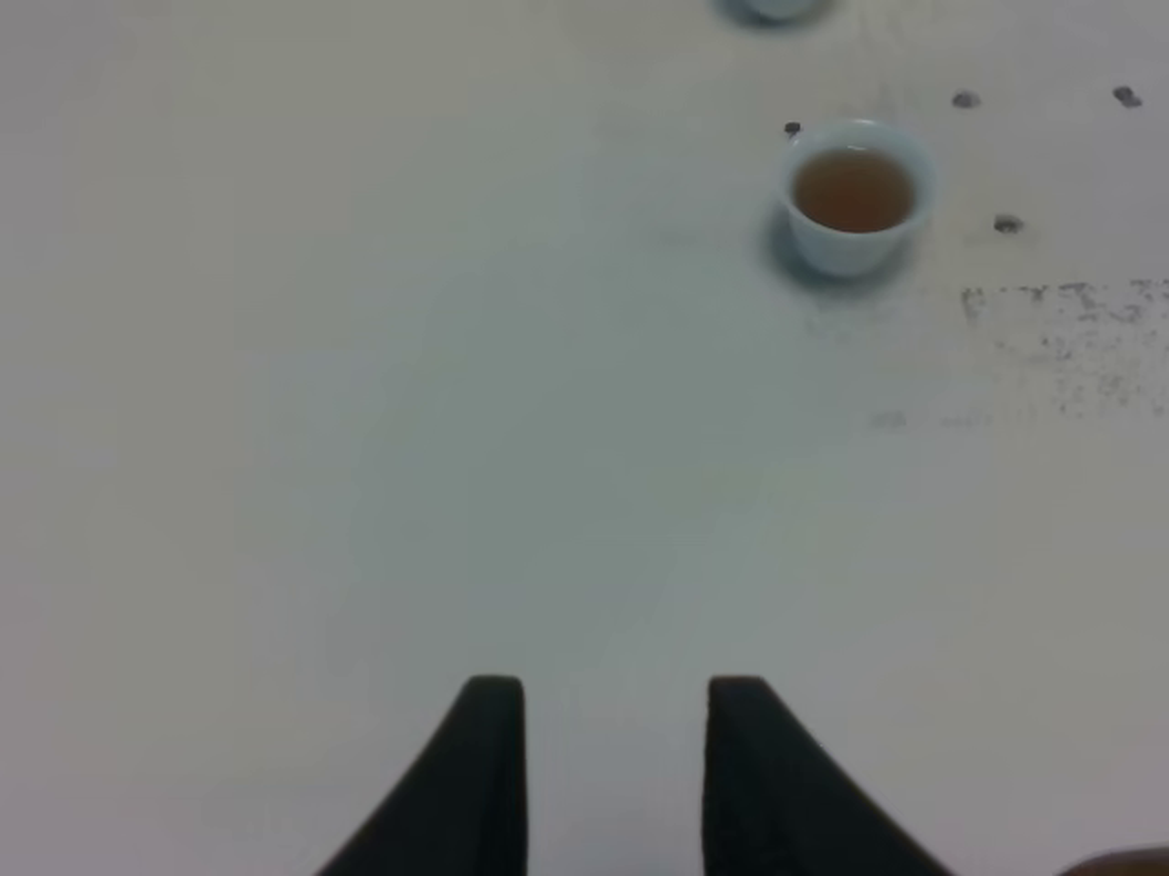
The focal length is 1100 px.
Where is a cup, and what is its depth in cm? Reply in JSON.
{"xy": [837, 254], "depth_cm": 40.4}
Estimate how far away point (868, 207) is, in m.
0.41
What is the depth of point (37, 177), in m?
0.47
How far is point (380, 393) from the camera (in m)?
0.41
